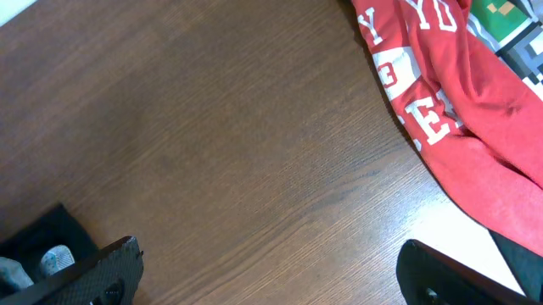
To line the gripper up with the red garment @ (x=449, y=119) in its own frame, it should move 0.197 meters to the right and 0.021 meters down.
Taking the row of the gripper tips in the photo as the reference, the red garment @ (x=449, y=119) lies above it.
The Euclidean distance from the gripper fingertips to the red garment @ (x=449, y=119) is 0.295 meters.
